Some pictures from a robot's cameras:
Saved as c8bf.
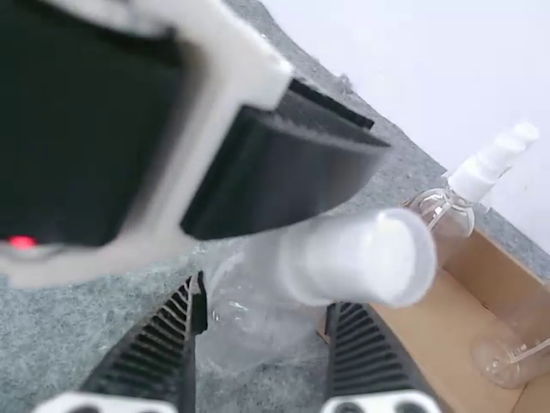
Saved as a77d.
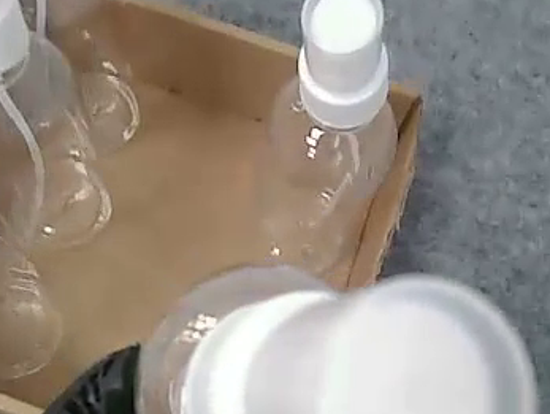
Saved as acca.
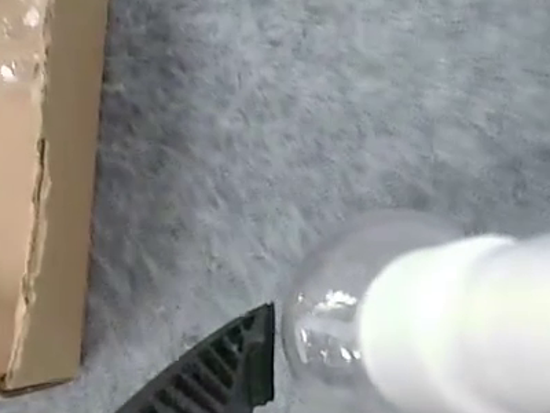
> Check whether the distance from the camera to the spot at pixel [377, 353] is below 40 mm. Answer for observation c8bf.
nope
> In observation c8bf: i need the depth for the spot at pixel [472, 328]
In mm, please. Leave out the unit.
310
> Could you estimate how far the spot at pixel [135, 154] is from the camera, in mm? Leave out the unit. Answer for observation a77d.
303
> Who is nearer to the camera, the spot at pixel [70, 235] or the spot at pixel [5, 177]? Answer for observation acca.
spot at pixel [70, 235]
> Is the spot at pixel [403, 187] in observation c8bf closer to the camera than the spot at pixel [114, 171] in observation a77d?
nope
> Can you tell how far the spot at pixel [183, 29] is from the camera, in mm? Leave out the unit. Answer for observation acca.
209
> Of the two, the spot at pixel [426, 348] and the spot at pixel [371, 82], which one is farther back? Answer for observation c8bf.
spot at pixel [371, 82]
